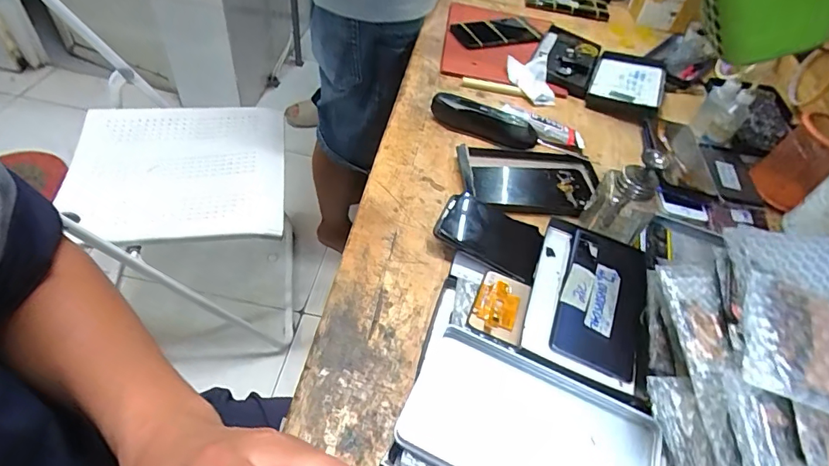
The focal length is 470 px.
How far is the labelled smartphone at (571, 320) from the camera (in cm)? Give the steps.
Opposite edges: (619, 241), (590, 367)
Real size parallel to the image plane: about 12.2 cm
Apparent size = sqrt((619 - 590)^2 + (367 - 241)^2) = 129 px
Distance from the camera = focal length * real size / apparent size = 470 * 12.2 / 129 = 44.4 cm
